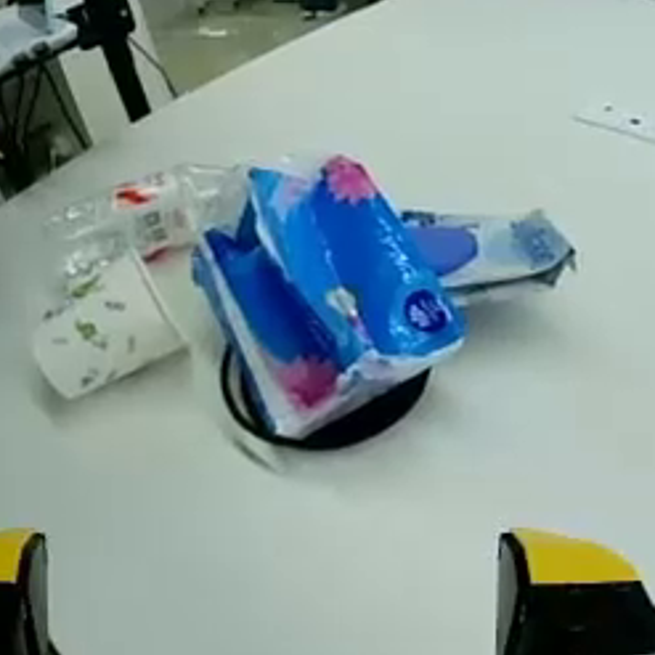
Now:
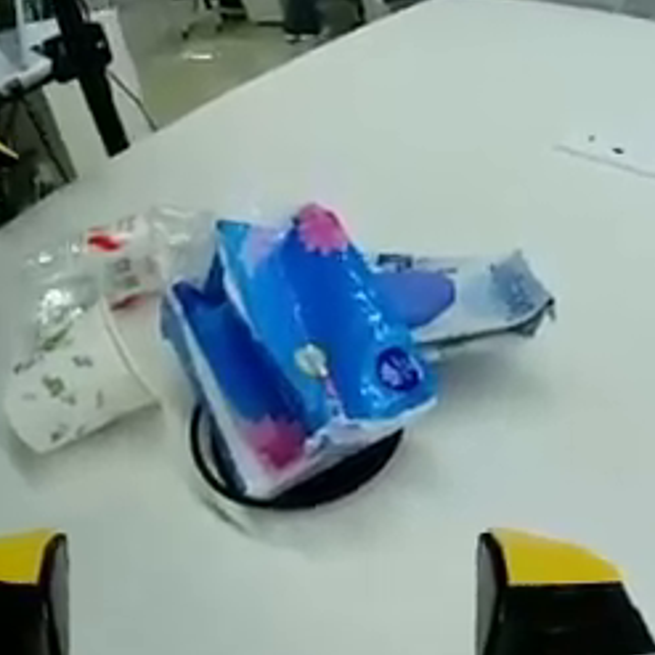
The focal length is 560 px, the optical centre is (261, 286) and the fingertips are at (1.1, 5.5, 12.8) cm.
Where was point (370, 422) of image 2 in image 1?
[399, 360]
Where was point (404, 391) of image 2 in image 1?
[432, 332]
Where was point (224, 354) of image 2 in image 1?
[255, 297]
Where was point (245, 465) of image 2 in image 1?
[275, 405]
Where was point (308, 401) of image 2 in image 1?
[340, 338]
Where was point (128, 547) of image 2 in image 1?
[155, 489]
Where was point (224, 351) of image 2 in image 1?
[255, 294]
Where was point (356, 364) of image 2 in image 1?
[385, 306]
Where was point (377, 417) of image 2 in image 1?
[407, 356]
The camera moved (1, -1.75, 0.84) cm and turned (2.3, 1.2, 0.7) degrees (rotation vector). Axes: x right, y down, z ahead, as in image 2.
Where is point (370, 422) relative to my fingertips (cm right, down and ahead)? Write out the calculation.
In image 1: (399, 360)
Lens distortion: too large to triangulate
Depth by eye ≈ 23.5 cm
Right of the camera ≈ 4.7 cm
Down from the camera ≈ 5.9 cm
Offset = (right, down, depth) − fingertips = (4.7, 5.9, 23.5) − (1.1, 5.5, 12.8) = (3.6, 0.4, 10.7) cm
Between the fingers? no
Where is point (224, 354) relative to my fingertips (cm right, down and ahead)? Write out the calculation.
In image 1: (255, 297)
Lens distortion: small
Corrected for the turn = (255, 297) rotated by (-2.3, -1.2, -0.7) degrees = (244, 320)
Disparity in y = 320 − 354 = -34 px
Pixels from centre = 320 − 286 = 34 px
Depth = (focal length × move down − pixels from centre × move ahead) / disparity = (560 × (-1.75) − 34 × 0.84) / (-34) = (-980 − 28.56) / (-34) = -1008.56 / (-34) = 29.7 cm
Right of the camera = (x − centre x) × depth / focal length = (224 − 261) × 29.7 / 560 = -2.0 cm
Down from the camera = (y − centre y) × depth / focal length = (354 − 286) × 29.7 / 560 = 3.6 cm
Offset = (right, down, depth) − fingertips = (-2.0, 3.6, 29.7) − (1.1, 5.5, 12.8) = (-3.1, -1.9, 16.9) cm
Between the fingers? no
